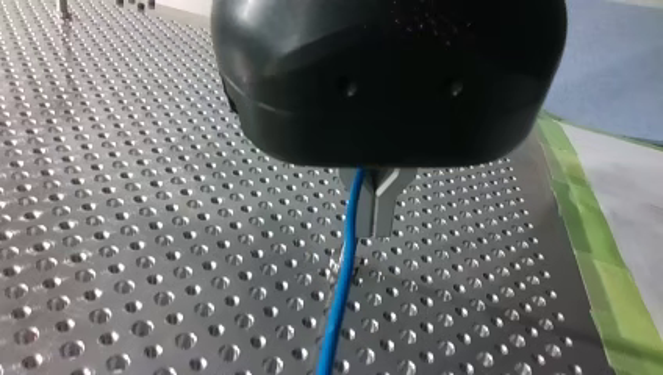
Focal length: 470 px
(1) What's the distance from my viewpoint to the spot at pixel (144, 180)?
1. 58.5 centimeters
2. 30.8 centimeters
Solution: 2.
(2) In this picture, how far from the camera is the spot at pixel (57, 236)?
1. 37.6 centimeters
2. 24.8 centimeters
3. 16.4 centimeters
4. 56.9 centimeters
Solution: 2.
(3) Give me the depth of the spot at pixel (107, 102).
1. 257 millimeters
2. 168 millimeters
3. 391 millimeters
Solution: 3.
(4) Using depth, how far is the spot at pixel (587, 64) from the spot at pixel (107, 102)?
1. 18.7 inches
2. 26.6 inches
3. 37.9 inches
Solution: 2.
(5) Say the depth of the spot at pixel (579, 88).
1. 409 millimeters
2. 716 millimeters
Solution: 2.
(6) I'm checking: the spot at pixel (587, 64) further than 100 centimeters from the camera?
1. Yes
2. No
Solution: 2.
